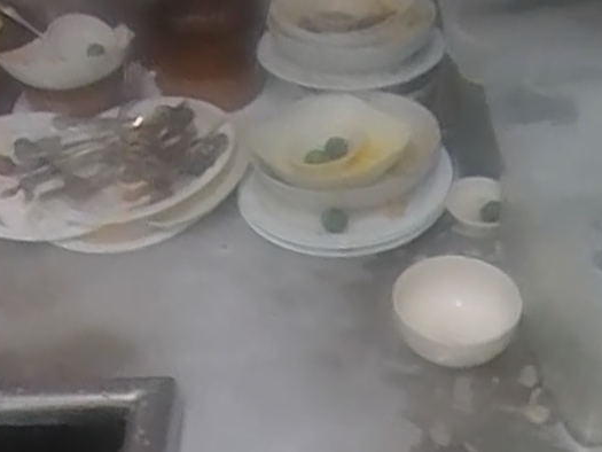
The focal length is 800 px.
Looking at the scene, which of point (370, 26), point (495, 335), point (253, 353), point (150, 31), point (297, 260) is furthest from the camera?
point (150, 31)

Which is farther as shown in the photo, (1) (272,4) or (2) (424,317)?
(1) (272,4)

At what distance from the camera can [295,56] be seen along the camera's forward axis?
102.5 centimetres

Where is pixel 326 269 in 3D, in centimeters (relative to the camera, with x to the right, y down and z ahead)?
(2.6, 4.4, 83.2)

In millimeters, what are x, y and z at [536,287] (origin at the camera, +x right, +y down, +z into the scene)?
(214, 56, 744)

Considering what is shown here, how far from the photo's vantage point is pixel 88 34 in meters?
1.03

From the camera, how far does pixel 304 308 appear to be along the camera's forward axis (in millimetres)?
798

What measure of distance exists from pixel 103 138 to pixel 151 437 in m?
0.46

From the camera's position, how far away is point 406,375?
28.78 inches

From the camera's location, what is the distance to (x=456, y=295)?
0.73 metres

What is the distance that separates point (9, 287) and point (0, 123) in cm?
27.3

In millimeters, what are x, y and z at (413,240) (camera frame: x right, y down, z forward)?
(120, 15, 864)

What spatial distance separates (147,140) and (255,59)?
20.2cm

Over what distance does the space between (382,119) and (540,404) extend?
387mm

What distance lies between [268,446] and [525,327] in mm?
260

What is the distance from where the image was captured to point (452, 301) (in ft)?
2.38

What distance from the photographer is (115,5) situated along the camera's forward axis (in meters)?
1.18

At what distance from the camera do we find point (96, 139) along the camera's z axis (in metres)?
0.96

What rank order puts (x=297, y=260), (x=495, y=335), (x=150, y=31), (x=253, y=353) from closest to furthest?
1. (x=495, y=335)
2. (x=253, y=353)
3. (x=297, y=260)
4. (x=150, y=31)

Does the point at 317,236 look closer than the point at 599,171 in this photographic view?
No

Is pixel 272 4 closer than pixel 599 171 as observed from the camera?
No

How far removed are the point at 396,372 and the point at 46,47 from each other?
2.095ft

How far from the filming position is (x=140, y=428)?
0.61m
